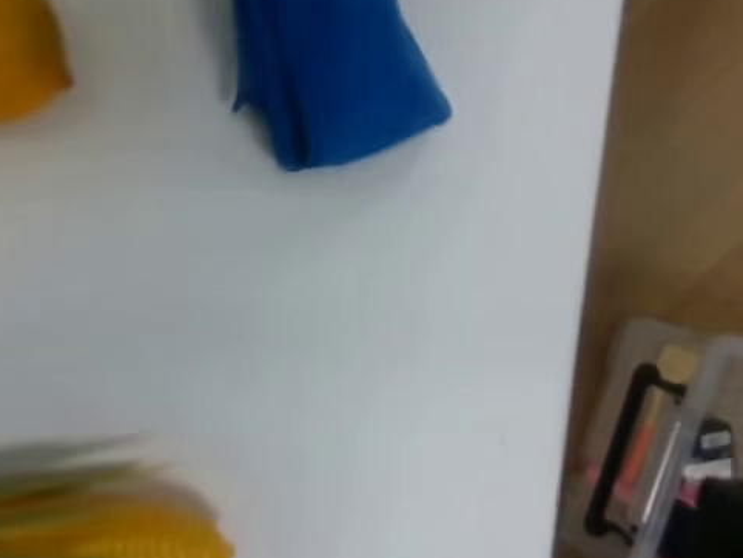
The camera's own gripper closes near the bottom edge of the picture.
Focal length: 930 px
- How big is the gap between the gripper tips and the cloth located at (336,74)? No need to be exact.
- ~0.20 meters
